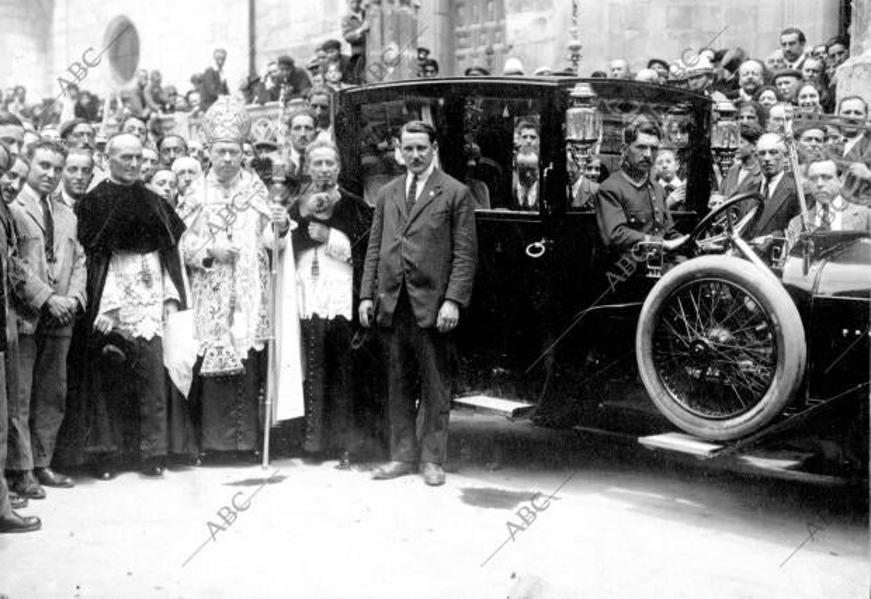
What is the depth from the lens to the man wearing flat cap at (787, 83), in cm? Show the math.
Opposite edges: (787, 69), (787, 101)
True size across the line of sight ≈ 28.6 cm
Apparent size = 101 − 69 = 32 px
Focal length ≈ 1040 px
Depth = focal length × true size / apparent size = 1040 × 28.6 / 32 = 929.5 cm
